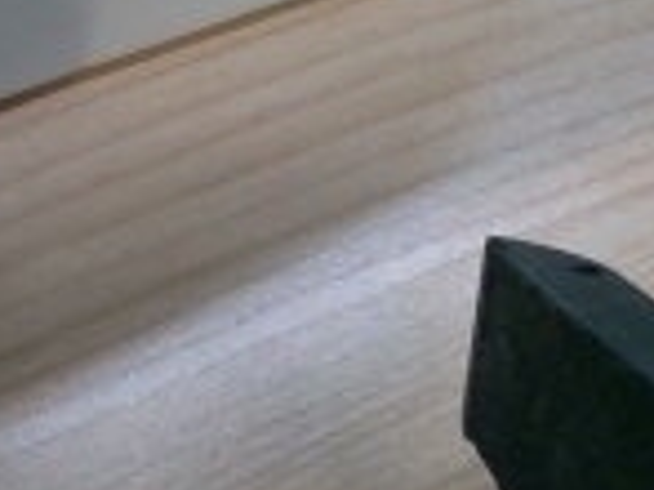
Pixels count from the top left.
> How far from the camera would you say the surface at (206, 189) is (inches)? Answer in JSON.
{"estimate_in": 5.3}
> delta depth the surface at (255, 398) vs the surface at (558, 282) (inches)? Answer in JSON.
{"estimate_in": 1.1}
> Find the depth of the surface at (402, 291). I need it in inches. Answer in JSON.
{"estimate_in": 5.2}
